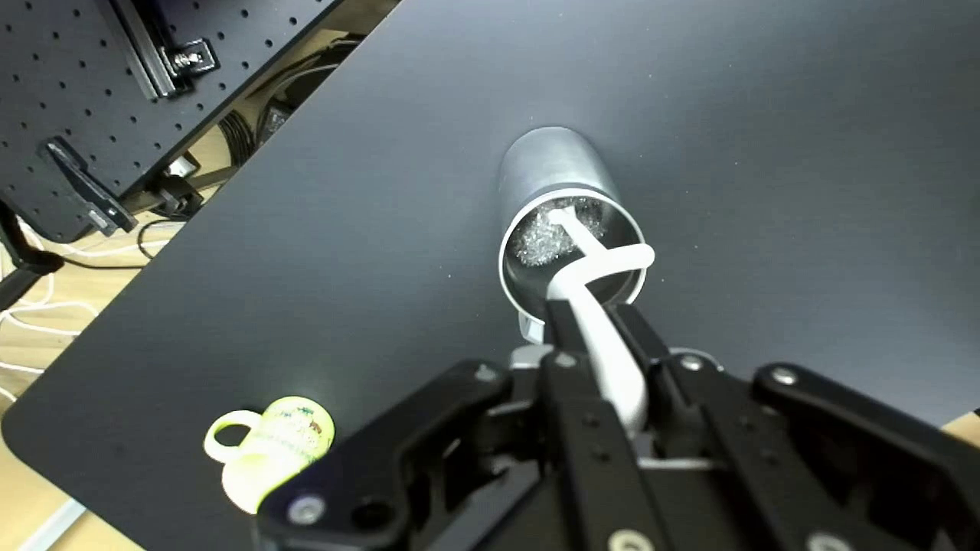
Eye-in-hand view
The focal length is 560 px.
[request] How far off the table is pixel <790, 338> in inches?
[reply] About 0.0 inches
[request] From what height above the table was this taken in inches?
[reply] About 20.9 inches
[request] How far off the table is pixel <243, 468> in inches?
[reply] About 3.2 inches
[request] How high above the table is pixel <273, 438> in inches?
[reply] About 2.9 inches
